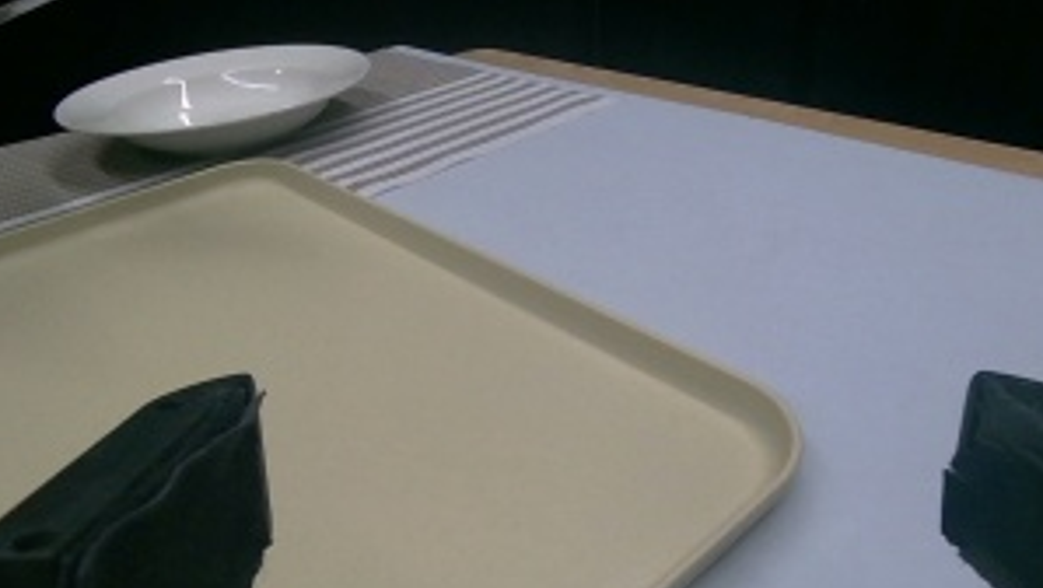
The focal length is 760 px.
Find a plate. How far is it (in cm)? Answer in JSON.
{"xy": [215, 96], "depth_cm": 57.0}
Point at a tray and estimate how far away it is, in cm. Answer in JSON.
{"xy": [323, 390], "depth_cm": 27.3}
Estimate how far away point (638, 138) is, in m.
0.478
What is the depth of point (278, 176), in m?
0.439
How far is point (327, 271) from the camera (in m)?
0.348
